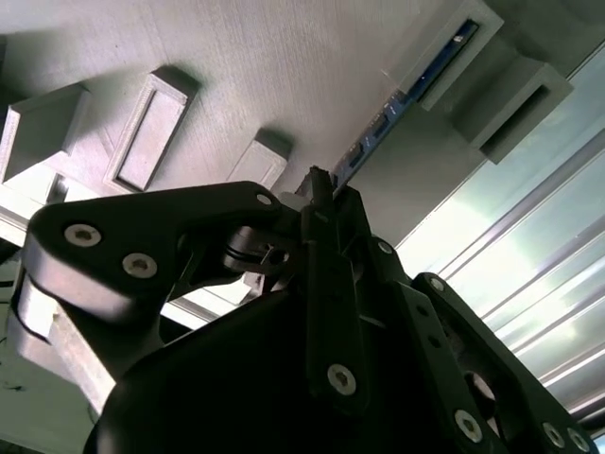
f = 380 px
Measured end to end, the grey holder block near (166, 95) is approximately 5.9 cm.
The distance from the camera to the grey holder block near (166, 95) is 14.6 cm.
